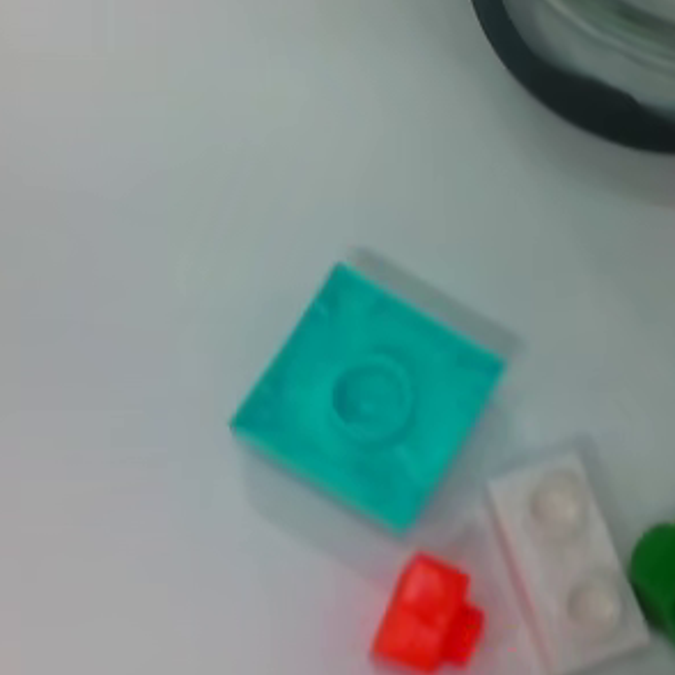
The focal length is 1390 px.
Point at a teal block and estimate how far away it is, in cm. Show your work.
Position in the image: (373, 396)
Opposite edges: (284, 347), (457, 452)
Apparent size = √((457 − 284)² + (452 − 347)²) = 202 px
True size ≈ 3.2 cm
Distance = focal length × true size / apparent size = 1390 × 3.2 / 202 = 22.0 cm
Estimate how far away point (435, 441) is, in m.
0.22
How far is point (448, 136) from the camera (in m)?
0.24
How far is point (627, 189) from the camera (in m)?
0.24
